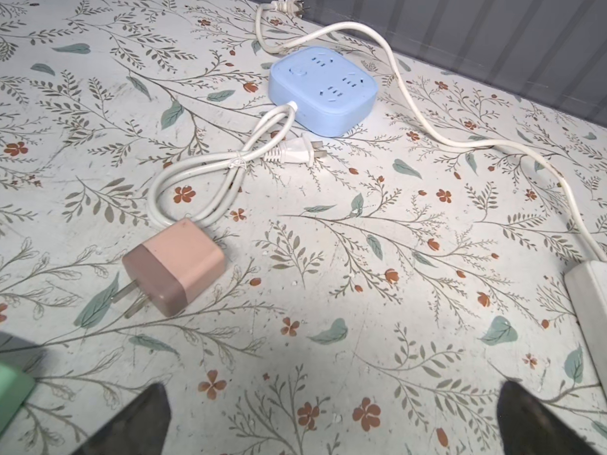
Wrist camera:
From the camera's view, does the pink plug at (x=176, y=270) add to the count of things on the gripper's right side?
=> no
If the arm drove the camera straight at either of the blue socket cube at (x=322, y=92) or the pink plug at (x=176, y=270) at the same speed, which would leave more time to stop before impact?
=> the blue socket cube
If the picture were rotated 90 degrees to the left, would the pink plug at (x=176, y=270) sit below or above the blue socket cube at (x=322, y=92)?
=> below
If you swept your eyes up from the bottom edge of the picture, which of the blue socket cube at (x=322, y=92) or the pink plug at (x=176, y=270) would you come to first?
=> the pink plug
